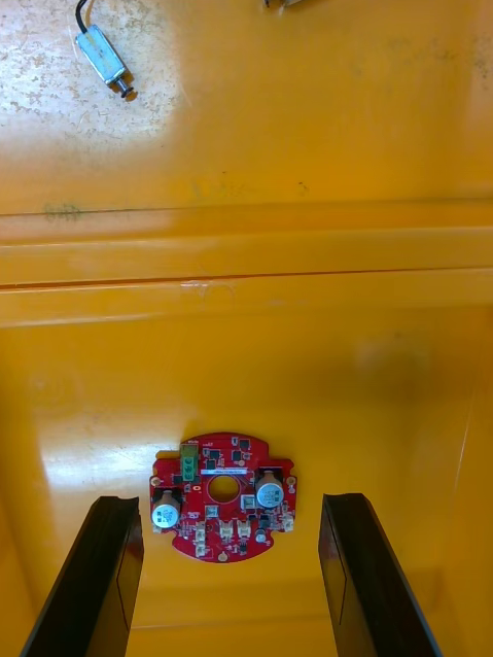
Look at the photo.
more distant: the red circuit board near <223, 496> or the point at <322, 603>: the point at <322, 603>
the point at <100, 344> distance to camera: 22.2 cm
spatial distance the point at <322, 603> to the point at <146, 72>: 36.2 cm
the point at <139, 376> depth from viewpoint: 23.1 cm
